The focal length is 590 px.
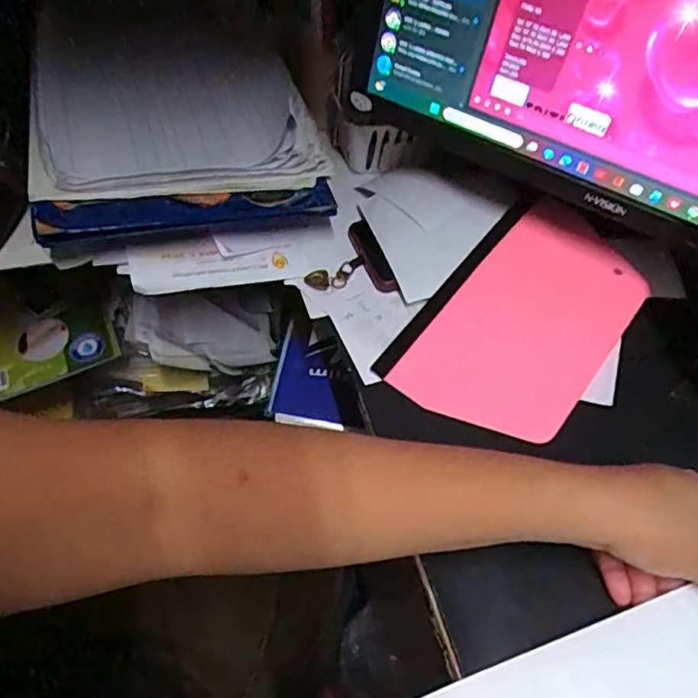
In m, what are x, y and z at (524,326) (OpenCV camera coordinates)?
(0.134, -0.017, 0.449)

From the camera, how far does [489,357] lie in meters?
0.438

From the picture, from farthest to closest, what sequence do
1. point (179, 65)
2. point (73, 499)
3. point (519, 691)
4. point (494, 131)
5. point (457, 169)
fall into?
1. point (457, 169)
2. point (494, 131)
3. point (179, 65)
4. point (519, 691)
5. point (73, 499)

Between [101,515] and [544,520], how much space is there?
0.679 ft

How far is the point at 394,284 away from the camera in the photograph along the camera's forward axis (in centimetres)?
47.2

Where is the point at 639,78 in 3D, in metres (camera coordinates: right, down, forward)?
(0.189, -0.176, 0.381)

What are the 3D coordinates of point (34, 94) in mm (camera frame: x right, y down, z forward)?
(-251, -203, 467)

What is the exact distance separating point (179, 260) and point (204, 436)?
232 mm

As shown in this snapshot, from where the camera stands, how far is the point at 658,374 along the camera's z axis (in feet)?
1.460

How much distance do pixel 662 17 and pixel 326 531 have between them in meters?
0.364

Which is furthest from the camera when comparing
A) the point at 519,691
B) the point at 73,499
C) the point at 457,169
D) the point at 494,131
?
the point at 457,169

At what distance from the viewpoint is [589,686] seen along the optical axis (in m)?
0.312

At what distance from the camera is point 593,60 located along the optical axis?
38.9cm

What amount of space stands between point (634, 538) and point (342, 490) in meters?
0.154

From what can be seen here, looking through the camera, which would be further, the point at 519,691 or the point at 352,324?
the point at 352,324

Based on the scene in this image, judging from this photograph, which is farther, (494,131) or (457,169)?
(457,169)

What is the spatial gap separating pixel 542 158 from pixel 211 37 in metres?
0.254

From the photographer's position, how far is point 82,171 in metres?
0.634

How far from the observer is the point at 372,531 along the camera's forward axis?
27.8cm

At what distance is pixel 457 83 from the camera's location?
1.448 feet

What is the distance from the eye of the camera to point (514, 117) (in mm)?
436

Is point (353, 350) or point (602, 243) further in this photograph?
point (602, 243)

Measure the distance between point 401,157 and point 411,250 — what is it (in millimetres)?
130
